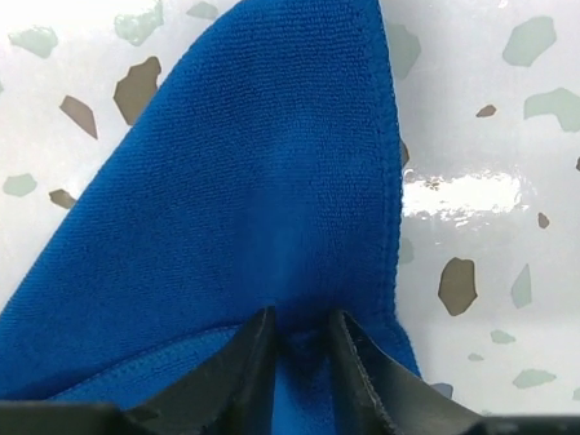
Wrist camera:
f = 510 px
Prompt: What's the 3D distance the surface at (416,332) to the surface at (13,178)? Answer in meters.
Response: Approx. 0.14 metres.

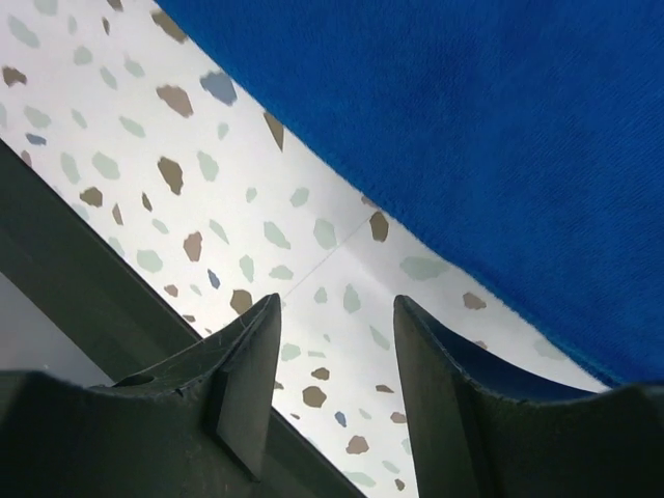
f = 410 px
Prompt: What's the 3D distance the surface at (482,240) to the surface at (87,139)? Answer in meters.
Response: Approx. 0.21 metres.

